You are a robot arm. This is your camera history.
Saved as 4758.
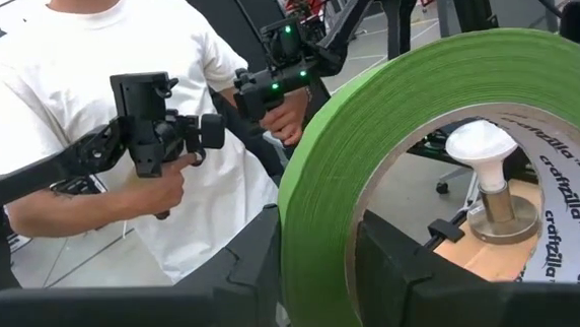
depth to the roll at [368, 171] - 8.8 cm.
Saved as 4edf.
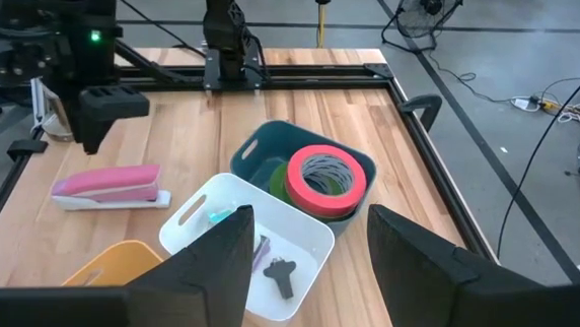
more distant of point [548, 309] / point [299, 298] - Point [299, 298].
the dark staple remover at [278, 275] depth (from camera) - 45.0 cm.
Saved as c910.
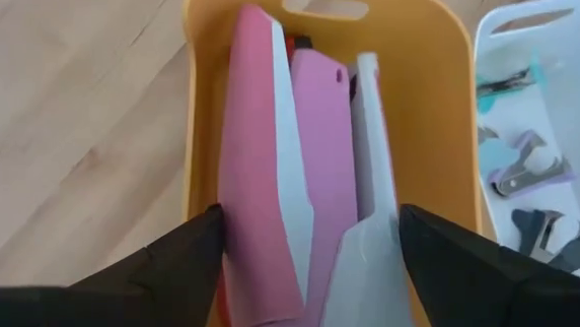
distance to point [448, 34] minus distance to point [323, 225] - 6.7 cm.
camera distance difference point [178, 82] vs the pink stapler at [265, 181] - 11.6 cm.
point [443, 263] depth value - 8.1 cm.
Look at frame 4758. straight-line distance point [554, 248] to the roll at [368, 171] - 7.9 cm.
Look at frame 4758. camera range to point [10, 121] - 51.0 cm.
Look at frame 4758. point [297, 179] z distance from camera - 8.7 cm.
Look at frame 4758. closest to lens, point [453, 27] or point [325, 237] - Point [325, 237].
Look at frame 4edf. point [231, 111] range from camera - 69.3 cm.
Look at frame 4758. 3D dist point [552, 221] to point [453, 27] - 181.1 cm.
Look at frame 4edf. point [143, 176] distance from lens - 46.9 cm.
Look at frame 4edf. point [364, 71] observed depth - 80.6 cm.
